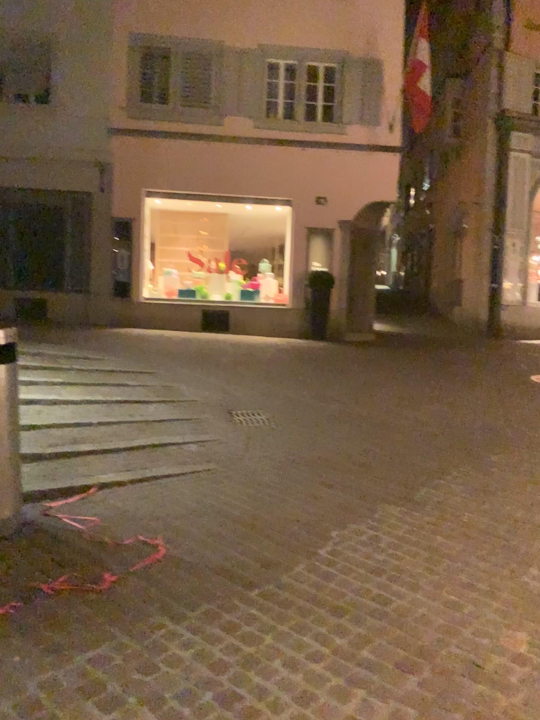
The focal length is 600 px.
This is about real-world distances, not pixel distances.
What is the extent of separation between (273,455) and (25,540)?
2.03 meters

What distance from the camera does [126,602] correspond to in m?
2.81

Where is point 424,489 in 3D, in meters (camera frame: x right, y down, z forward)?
(1.09, 0.96, 4.18)

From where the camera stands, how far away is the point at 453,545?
11.1 ft

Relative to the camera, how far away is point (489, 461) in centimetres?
470

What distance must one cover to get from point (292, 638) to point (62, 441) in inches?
113

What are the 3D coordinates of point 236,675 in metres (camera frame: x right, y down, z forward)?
(-0.13, 1.24, 2.31)

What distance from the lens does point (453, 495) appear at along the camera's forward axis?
409 centimetres

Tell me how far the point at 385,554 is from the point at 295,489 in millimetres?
1032

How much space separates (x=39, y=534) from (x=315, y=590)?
64.7 inches

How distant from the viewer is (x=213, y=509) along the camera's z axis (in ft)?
12.6

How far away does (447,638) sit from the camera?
254cm

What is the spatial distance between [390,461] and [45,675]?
307 centimetres

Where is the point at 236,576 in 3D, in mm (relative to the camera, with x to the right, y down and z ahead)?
(-165, 1138, 3037)

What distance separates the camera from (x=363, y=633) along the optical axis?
2.57 metres

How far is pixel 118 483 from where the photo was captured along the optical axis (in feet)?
13.8

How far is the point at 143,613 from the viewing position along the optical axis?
2.72 metres
